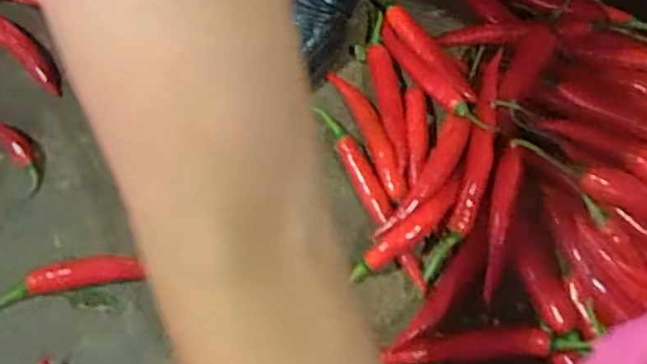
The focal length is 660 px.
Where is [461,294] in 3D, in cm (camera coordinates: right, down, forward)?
(9.7, 7.8, 46.4)

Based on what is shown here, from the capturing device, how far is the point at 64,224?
0.517 meters

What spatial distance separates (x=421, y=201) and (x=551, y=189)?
3.60 inches

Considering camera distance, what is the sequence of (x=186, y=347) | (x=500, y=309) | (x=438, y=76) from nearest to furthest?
1. (x=186, y=347)
2. (x=500, y=309)
3. (x=438, y=76)

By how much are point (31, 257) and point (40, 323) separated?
5.2 centimetres

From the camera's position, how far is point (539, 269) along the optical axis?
17.99 inches

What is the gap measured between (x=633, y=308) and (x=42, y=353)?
16.02 inches

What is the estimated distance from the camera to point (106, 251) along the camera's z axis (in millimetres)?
503

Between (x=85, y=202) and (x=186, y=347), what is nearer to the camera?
(x=186, y=347)

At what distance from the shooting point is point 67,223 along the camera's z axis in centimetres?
51.8

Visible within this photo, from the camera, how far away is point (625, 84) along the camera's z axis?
51.2cm

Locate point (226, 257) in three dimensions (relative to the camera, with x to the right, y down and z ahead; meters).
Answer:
(-0.031, 0.024, 0.212)

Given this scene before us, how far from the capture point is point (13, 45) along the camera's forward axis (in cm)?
57.2

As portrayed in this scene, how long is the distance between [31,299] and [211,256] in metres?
0.342

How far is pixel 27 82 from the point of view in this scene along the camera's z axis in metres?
0.603

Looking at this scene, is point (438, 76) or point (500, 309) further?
point (438, 76)

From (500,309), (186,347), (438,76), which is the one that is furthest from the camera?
(438,76)

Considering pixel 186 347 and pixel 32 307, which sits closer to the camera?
pixel 186 347

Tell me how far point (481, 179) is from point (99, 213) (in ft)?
0.971

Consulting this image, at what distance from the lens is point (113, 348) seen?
47.5 centimetres

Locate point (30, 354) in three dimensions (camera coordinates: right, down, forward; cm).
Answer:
(-21.1, 12.4, 48.1)

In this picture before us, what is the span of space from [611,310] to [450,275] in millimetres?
106

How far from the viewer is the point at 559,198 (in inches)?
17.81
